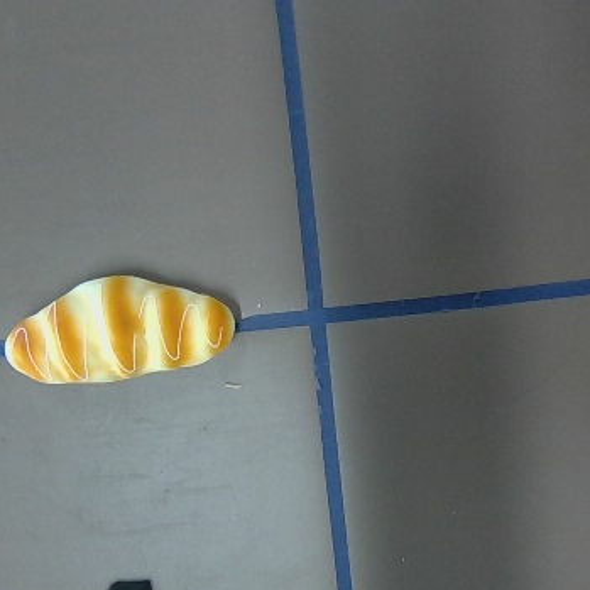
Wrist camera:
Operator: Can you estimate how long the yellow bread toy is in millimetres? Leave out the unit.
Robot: 130
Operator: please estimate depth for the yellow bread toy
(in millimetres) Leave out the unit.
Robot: 461
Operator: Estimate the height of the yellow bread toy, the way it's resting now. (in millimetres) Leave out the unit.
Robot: 31
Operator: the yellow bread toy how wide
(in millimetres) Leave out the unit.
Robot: 60
